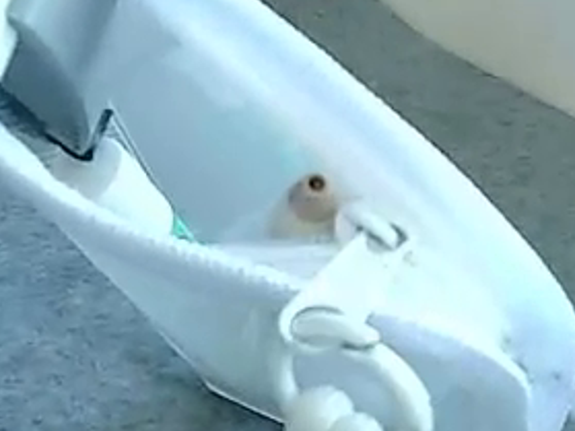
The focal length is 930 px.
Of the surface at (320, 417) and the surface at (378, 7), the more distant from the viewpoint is the surface at (378, 7).
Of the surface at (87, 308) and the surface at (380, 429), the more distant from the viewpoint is the surface at (87, 308).
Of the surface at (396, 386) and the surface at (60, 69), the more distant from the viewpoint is the surface at (60, 69).
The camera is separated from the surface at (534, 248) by 43 centimetres.
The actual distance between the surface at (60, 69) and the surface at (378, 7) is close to 56 centimetres.
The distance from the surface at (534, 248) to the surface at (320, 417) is 34 centimetres.
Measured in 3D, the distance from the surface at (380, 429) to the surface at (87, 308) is 27 centimetres.
